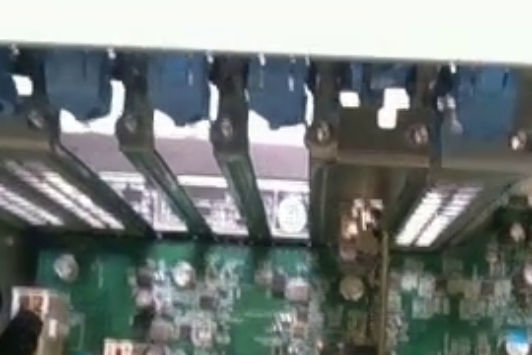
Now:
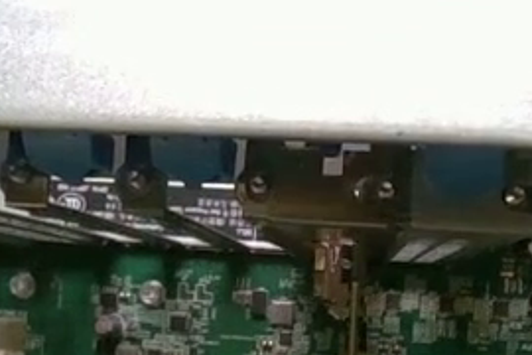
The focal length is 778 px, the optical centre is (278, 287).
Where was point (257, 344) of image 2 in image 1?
[277, 320]
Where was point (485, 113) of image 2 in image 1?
[515, 43]
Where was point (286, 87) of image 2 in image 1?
[379, 25]
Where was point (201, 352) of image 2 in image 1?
[227, 327]
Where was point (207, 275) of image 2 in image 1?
[233, 259]
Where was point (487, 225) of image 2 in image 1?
[499, 162]
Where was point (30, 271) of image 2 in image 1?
[73, 254]
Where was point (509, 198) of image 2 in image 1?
[514, 142]
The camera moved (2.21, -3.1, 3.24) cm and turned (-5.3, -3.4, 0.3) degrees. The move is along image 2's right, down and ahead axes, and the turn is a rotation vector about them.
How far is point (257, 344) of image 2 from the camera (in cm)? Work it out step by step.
In image 1: (277, 320)
Lens distortion: small
Corrected for the turn = (277, 320) rotated by (5.3, 3.4, -0.3) degrees = (323, 248)
Disparity in y = 248 - 344 = -96 px
Pixels from centre = 248 - 287 = -39 px
Depth = (focal length * move down - pixels from centre * move ahead) / disparity = (778 * (-3.1) - (-39) * 3.24) / (-96) = (-2411.8 - (-126.36)) / (-96) = -2285.44 / (-96) = 23.8 cm
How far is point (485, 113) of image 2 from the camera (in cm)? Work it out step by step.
In image 1: (515, 43)
Lens distortion: small
Corrected for the turn = (515, 43) rotated by (5.3, 3.4, -0.3) degrees = (574, -46)
Disparity in y = -46 - 113 = -159 px
Pixels from centre = -46 - 287 = -333 px
Depth = (focal length * move down - pixels from centre * move ahead) / disparity = (778 * (-3.1) - (-333) * 3.24) / (-159) = (-2411.8 - (-1078.92)) / (-159) = -1332.88 / (-159) = 8.4 cm
